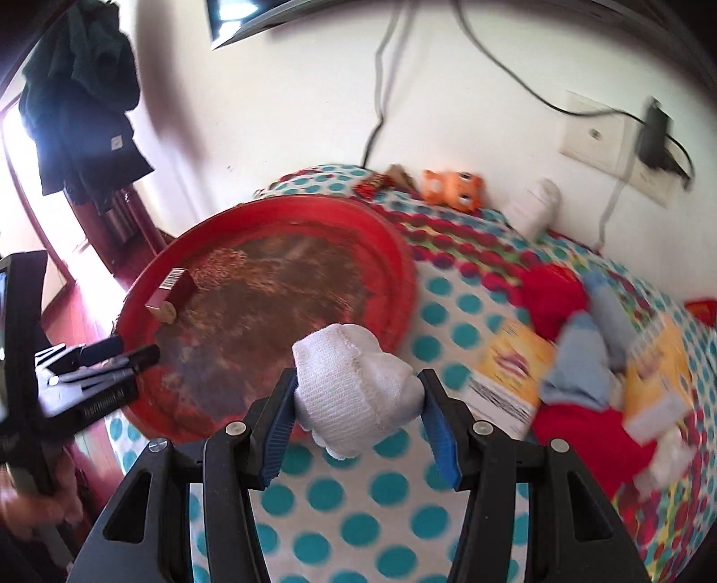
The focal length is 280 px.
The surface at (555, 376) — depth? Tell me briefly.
Its depth is about 0.136 metres.
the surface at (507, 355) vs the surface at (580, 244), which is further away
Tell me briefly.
The surface at (580, 244) is the farther one.
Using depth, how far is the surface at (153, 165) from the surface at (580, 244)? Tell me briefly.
roughly 1.596 metres
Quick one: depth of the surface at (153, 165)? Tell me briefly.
About 0.949 metres from the camera.
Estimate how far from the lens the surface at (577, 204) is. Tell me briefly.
I'd say 0.258 metres.
